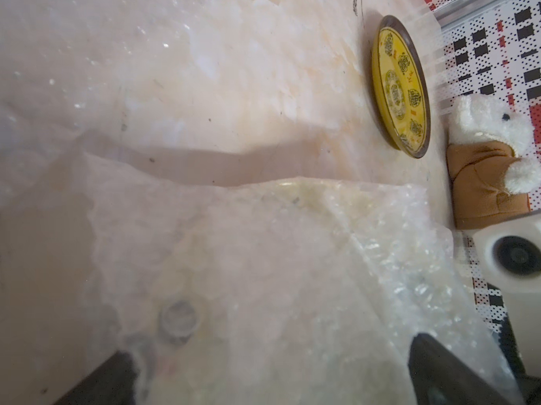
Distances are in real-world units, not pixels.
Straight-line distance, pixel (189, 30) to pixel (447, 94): 21.9 in.
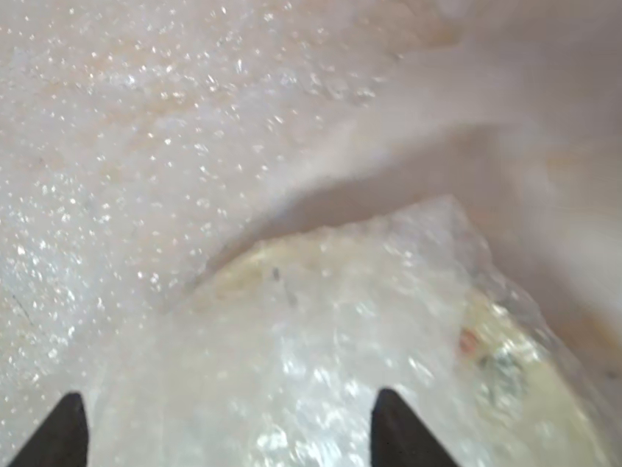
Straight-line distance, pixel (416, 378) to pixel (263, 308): 2.3 in.
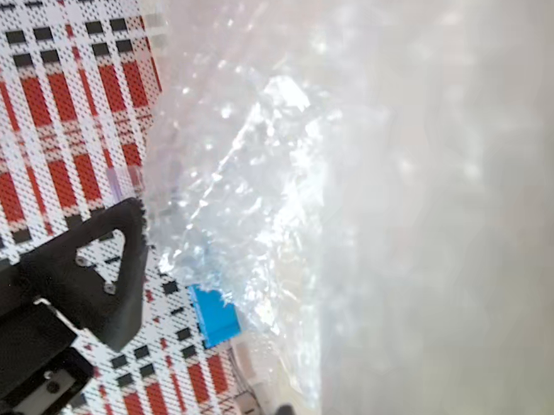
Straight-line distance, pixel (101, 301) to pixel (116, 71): 21.1 in.
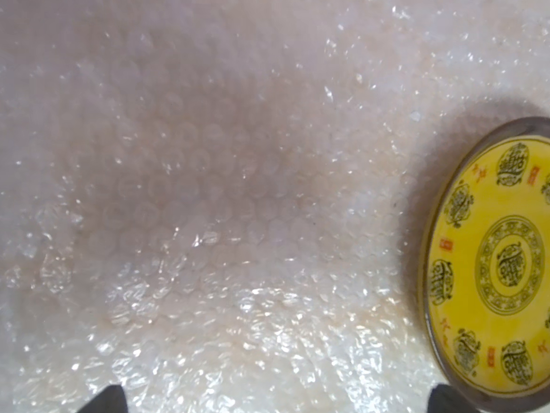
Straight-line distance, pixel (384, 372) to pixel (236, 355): 3.2 in.
